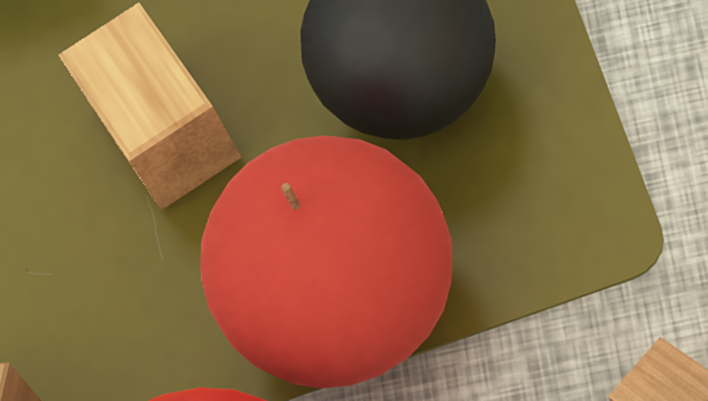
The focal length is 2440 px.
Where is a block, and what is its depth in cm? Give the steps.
Location: (150, 105)
Opposite edges: (100, 28), (202, 182)
Apparent size = sqrt((202 - 100)^2 + (182 - 28)^2) = 185 px
Actual size: about 5.5 cm
Distance from the camera = focal length * actual size / apparent size = 2440 * 5.5 / 185 = 72.5 cm
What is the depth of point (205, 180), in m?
0.735
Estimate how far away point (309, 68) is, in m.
0.700
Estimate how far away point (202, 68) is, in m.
0.758
